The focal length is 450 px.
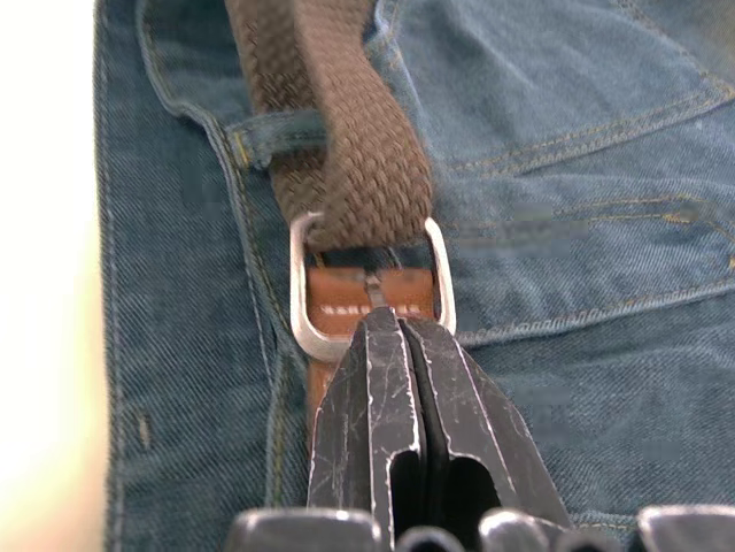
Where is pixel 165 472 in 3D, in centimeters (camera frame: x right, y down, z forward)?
(-4.7, 4.5, 10.2)

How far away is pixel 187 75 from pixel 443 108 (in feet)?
0.32

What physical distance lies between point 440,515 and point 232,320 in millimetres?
77

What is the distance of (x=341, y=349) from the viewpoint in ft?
0.33

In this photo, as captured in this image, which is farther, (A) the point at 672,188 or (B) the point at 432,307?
(A) the point at 672,188

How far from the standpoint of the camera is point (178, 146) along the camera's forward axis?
143 mm

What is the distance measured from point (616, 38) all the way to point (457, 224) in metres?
0.15

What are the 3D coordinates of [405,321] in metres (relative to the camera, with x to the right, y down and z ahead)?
(0.008, 0.009, 0.092)

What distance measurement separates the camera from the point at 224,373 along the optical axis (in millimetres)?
114

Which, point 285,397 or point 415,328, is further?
point 285,397

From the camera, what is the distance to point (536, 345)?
0.428ft

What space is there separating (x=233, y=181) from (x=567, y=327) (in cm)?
10.7

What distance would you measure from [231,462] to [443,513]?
0.193 ft

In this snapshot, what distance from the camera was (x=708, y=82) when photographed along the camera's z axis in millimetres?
205

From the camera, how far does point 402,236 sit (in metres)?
0.11

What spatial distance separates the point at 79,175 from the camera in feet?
0.48

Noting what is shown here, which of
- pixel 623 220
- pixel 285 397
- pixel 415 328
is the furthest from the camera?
pixel 623 220

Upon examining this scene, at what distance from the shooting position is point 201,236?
0.431ft

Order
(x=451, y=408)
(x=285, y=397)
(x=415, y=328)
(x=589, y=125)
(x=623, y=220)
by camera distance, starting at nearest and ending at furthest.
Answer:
(x=451, y=408)
(x=415, y=328)
(x=285, y=397)
(x=623, y=220)
(x=589, y=125)

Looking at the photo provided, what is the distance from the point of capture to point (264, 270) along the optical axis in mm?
124

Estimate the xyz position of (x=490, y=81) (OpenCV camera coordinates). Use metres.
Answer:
(0.052, -0.084, 0.191)

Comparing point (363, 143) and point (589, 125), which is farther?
point (589, 125)

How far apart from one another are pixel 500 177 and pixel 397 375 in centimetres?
11.8
